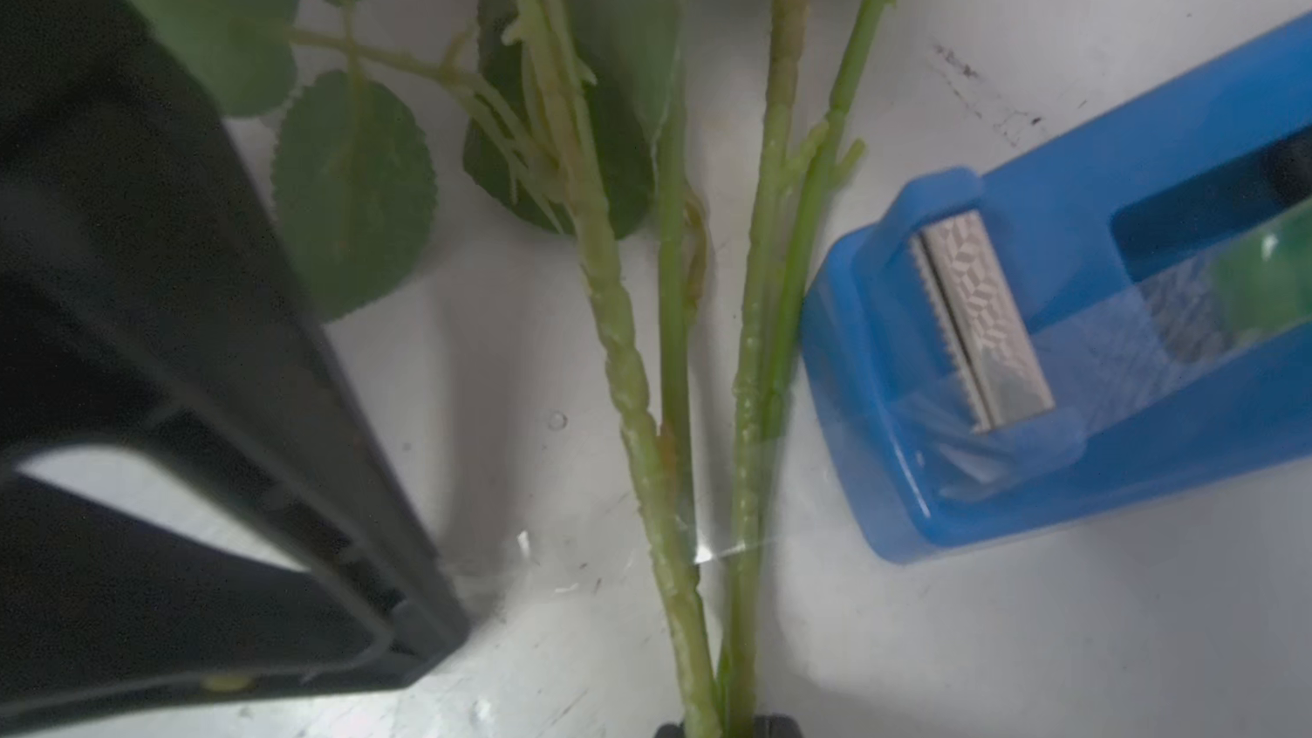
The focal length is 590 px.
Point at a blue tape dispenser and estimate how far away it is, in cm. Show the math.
Location: (1169, 459)
Opposite edges: (1127, 103), (1235, 475)
Span in the image = sqrt((1235 - 1127)^2 + (475 - 103)^2) = 387 px
Physical span ≈ 4.9 cm
Depth = focal length * physical span / span in the image = 590 * 4.9 / 387 = 7.5 cm
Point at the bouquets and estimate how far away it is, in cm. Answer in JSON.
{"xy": [613, 330], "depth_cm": 10.4}
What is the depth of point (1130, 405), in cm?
7.5
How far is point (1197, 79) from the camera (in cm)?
8.0
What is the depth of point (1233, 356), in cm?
7.4
